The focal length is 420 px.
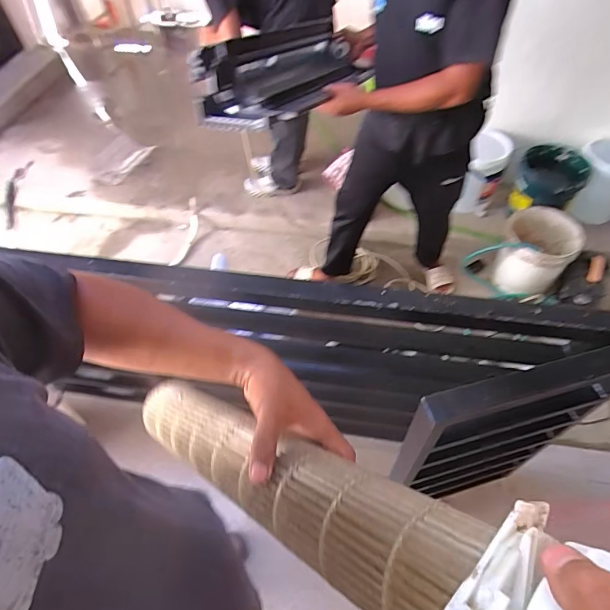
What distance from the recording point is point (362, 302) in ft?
2.693

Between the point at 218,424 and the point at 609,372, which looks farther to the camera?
the point at 609,372

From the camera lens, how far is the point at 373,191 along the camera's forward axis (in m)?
1.545

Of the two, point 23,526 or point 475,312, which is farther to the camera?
point 475,312

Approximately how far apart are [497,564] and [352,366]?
857 millimetres

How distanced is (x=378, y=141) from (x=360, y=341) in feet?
2.387

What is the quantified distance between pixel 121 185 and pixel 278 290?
6.065 feet

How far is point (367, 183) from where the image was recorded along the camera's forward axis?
60.90 inches

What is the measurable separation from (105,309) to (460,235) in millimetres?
1891

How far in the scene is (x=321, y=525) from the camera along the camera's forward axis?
32.7 centimetres

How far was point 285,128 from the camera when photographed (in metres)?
1.844

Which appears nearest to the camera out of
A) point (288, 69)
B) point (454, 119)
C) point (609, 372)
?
point (609, 372)

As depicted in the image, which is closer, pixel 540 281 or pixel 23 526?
pixel 23 526

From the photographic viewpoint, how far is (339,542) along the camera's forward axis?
30.6cm

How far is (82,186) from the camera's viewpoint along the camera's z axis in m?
2.314

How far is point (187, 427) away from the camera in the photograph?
0.545 meters

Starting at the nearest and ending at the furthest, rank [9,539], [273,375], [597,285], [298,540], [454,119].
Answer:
[9,539] → [298,540] → [273,375] → [454,119] → [597,285]

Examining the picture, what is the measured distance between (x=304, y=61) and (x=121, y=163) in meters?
1.561

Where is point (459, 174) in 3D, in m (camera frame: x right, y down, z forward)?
(0.502, -0.425, 1.355)

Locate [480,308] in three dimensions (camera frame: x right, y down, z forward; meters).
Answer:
(0.334, 0.006, 0.796)

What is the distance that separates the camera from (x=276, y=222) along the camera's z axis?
7.410 ft

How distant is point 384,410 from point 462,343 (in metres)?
0.411

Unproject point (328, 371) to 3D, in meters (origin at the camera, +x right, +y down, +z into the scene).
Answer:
(0.061, 0.176, 1.122)
